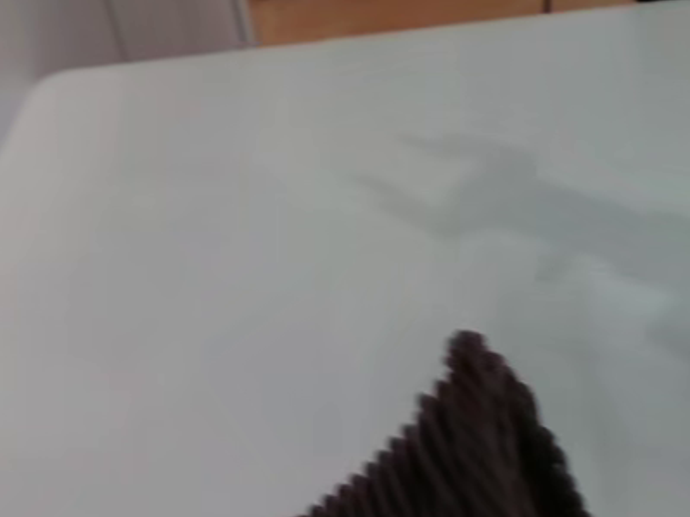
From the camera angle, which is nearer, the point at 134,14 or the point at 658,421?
the point at 658,421

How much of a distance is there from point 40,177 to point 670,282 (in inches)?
16.95

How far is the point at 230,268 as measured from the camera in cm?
62.6

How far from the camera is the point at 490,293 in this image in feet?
1.88

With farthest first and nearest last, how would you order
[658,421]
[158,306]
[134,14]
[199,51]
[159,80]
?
[199,51]
[134,14]
[159,80]
[158,306]
[658,421]

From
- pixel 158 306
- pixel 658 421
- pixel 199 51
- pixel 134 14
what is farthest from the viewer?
pixel 199 51

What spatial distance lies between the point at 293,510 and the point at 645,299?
212 mm

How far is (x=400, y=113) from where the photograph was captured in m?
0.72

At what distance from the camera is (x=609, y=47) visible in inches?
29.03

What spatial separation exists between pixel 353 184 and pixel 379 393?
17.9cm

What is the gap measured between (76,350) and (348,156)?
21.8 centimetres

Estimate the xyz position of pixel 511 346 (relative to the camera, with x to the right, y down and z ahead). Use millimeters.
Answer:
(85, 45, 541)

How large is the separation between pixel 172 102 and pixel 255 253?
0.20 metres

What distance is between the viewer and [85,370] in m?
0.58

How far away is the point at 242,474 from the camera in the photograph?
0.51 metres

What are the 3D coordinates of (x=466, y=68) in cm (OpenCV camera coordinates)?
(8.6, -13.5, 74.9)

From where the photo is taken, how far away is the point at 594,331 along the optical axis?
1.768ft

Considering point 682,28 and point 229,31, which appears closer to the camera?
point 682,28

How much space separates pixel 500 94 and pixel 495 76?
0.076ft

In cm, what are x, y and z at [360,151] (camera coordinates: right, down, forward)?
(1.0, -7.1, 69.5)

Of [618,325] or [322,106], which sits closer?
[618,325]

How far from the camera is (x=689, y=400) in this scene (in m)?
0.50

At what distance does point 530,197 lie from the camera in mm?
628
